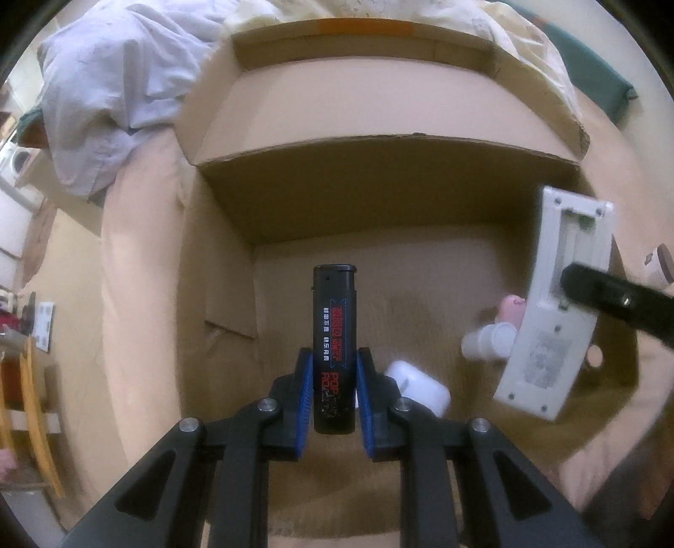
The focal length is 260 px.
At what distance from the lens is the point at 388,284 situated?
198 mm

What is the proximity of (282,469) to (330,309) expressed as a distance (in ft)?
0.457

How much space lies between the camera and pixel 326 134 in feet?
0.383

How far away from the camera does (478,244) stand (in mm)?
207

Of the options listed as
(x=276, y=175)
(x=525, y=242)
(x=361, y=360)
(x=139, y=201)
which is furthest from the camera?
(x=139, y=201)

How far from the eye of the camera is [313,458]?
0.159 metres

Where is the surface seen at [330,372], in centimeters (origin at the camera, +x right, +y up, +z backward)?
(-0.2, -3.6, -10.6)

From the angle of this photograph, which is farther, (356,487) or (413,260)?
(413,260)

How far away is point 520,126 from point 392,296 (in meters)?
0.173

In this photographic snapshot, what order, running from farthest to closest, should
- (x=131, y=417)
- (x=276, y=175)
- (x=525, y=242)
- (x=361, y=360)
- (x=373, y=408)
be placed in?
(x=525, y=242)
(x=131, y=417)
(x=276, y=175)
(x=361, y=360)
(x=373, y=408)

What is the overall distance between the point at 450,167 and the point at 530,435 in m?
0.228

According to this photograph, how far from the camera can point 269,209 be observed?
16.2cm

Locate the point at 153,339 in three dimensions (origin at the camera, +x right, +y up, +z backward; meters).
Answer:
(-0.163, -0.047, -0.190)

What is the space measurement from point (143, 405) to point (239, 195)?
203 millimetres

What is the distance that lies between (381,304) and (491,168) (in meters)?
0.127

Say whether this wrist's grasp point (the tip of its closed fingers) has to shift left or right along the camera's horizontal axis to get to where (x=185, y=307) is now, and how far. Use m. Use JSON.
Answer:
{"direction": "left", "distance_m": 0.064}

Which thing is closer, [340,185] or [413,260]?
[340,185]

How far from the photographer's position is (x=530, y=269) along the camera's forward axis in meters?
0.198

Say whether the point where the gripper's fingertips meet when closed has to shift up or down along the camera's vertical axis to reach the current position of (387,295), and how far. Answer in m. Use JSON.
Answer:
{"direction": "up", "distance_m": 0.028}

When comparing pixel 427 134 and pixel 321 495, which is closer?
pixel 427 134

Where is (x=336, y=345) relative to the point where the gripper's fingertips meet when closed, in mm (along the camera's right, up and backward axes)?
(1, 10, 23)

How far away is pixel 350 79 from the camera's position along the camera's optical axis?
0.149 metres

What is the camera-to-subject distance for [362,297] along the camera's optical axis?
0.642 ft

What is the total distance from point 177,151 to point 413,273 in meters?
0.328

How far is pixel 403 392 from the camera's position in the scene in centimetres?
15.6

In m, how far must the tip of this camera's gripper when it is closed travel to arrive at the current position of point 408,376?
0.063

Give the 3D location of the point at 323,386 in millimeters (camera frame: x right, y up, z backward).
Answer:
(-5, -43, -106)
